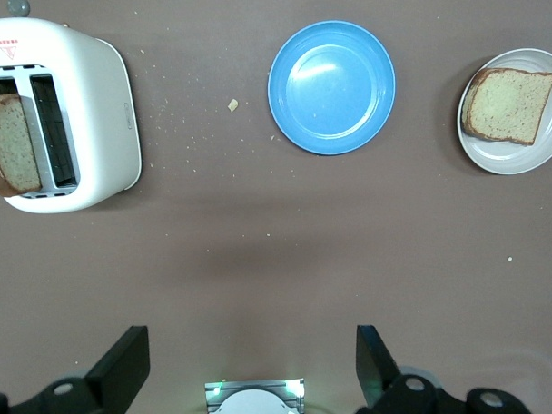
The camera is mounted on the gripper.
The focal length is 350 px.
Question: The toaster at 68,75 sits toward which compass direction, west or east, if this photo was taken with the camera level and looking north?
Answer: west

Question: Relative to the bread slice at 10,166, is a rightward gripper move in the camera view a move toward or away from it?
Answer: away from

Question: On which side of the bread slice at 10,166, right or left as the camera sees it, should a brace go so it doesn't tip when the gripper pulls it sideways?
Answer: right

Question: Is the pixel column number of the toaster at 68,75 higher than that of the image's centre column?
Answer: no

